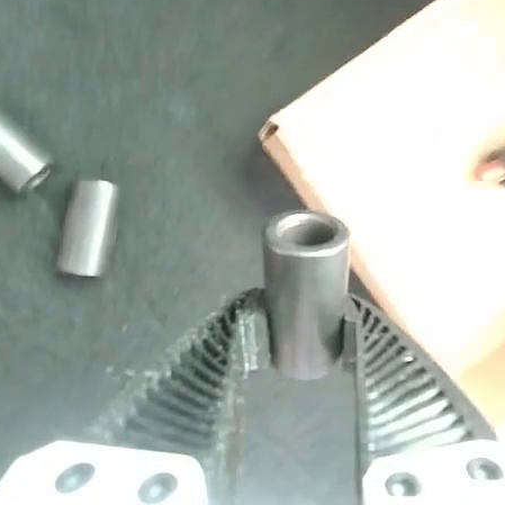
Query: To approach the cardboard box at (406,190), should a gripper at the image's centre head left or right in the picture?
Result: right
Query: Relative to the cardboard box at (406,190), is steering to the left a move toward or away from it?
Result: away from
